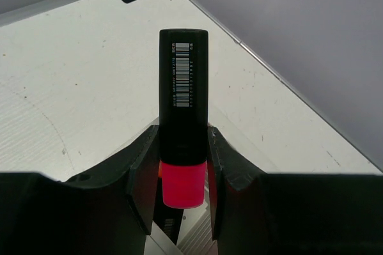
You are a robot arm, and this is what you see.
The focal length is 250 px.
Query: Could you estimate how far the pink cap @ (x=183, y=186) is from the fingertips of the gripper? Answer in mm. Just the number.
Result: 31
